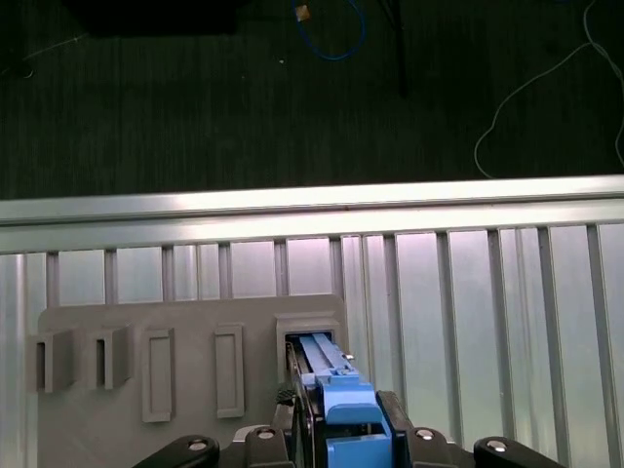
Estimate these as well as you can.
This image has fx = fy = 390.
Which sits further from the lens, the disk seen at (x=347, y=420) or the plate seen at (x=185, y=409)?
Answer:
The plate.
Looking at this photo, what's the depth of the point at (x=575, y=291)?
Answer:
0.289 m.
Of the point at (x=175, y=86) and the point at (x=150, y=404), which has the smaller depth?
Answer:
The point at (x=150, y=404).
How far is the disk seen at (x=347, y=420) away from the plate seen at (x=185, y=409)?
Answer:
0.177 m.
